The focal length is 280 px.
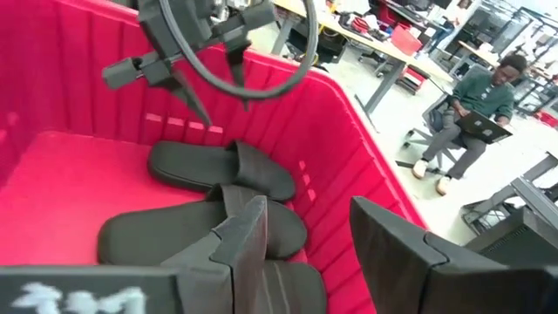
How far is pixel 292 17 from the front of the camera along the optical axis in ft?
7.750

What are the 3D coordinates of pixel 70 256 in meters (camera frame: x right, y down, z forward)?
(-0.226, 0.106, 0.301)

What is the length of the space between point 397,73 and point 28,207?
2906mm

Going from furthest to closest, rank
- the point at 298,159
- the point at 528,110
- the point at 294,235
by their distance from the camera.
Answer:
the point at 528,110, the point at 298,159, the point at 294,235

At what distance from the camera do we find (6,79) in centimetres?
30.2

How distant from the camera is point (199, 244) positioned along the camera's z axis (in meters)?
0.067

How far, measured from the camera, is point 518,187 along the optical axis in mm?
2012

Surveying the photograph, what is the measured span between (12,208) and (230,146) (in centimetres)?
28.2

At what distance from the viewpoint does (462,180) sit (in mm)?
2840

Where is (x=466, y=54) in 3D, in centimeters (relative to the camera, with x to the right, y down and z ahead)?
(329.1, -184.0, 494.1)

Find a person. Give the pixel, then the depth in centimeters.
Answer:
(475, 96), 257.1 centimeters

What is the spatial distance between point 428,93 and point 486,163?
1.532 metres

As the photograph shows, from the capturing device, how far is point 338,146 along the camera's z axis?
0.397 meters

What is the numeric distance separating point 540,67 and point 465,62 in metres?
1.075

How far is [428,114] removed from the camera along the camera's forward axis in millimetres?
2756

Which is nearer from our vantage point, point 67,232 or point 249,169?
point 67,232

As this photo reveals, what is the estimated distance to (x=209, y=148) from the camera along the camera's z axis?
46.9 centimetres

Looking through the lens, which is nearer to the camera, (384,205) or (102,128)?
(384,205)
